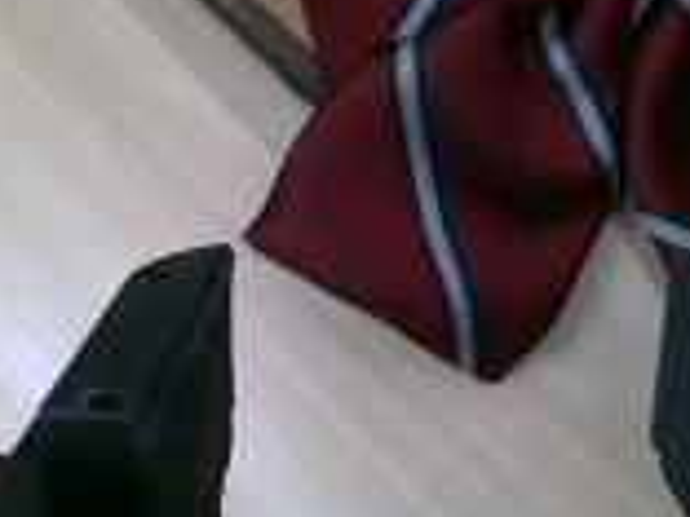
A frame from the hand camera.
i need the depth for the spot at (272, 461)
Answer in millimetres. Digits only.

206

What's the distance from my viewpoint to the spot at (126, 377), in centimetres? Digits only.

7.6

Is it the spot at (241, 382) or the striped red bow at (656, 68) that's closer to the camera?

striped red bow at (656, 68)

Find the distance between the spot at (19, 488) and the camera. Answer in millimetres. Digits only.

67

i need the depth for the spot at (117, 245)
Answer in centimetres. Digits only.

22.5

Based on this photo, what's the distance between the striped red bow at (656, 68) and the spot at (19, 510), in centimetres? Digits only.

15.3

